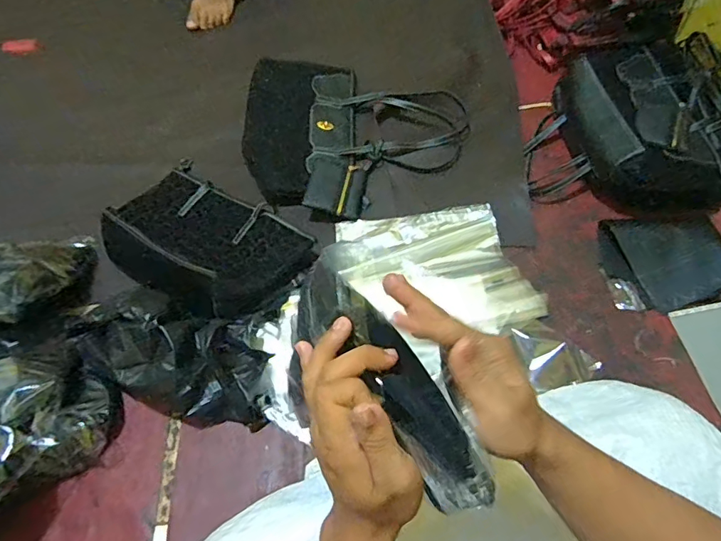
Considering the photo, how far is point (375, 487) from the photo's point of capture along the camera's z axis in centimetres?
29.0

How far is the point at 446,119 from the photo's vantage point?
3.537 ft

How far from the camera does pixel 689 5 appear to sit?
1.059 m

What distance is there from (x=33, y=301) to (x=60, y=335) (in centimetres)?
8.1

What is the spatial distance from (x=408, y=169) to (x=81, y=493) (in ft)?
2.623

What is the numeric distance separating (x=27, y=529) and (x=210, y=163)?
1111 millimetres

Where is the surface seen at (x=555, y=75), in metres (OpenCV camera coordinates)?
(0.515, -0.515, 1.229)

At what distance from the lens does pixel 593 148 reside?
3.042 feet

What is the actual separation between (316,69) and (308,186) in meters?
0.348

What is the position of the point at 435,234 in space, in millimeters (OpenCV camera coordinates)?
(149, -70, 934)

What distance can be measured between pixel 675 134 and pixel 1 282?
124.6 cm

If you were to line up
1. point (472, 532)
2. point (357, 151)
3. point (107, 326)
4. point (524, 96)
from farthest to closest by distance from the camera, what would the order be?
point (524, 96), point (357, 151), point (107, 326), point (472, 532)

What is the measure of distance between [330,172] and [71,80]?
1065 mm

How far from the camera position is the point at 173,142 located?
1616 mm

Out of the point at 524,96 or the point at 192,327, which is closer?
the point at 192,327

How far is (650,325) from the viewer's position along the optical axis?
0.815 metres

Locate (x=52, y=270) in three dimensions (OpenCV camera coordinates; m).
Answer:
(-0.532, 0.000, 0.899)

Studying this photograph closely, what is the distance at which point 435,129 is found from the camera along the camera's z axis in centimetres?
107.9

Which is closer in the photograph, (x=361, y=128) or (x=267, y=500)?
(x=267, y=500)

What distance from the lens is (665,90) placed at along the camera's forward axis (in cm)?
97.9

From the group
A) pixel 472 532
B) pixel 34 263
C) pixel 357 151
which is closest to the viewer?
pixel 472 532

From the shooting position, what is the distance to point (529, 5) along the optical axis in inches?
48.03
